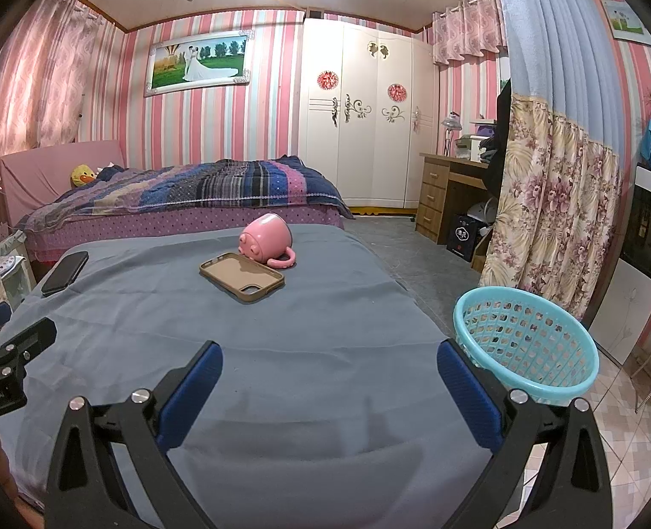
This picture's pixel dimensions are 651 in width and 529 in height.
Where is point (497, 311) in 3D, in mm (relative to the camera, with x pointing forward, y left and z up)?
(385, -302, -83)

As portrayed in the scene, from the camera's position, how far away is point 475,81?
182.4cm

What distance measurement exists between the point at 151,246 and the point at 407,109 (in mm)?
2804

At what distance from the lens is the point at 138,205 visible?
102.0 cm

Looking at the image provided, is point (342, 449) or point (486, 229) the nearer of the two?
point (342, 449)

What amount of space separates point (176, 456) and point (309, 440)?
0.359ft

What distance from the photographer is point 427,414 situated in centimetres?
19.2

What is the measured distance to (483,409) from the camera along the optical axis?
6.3cm

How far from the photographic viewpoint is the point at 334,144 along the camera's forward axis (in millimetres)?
2406

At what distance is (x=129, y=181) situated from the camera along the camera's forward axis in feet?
5.382

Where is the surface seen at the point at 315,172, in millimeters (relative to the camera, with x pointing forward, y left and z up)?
(1606, 66, 588)

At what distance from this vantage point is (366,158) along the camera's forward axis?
253.6 centimetres

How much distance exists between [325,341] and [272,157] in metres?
3.009

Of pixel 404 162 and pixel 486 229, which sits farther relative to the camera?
pixel 404 162

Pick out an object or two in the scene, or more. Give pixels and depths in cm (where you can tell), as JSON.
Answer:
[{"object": "black phone", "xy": [65, 273]}, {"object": "floral curtain", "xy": [553, 197]}, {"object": "white wardrobe", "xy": [362, 125], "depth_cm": 237.9}, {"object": "blue-grey cloth", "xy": [310, 317], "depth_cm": 31.3}, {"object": "pink pig mug", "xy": [266, 238], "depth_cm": 41.8}, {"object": "turquoise mesh basket", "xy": [524, 341]}]

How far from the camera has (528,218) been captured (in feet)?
2.027

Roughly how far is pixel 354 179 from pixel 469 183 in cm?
124.9

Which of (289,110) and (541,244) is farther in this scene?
(289,110)
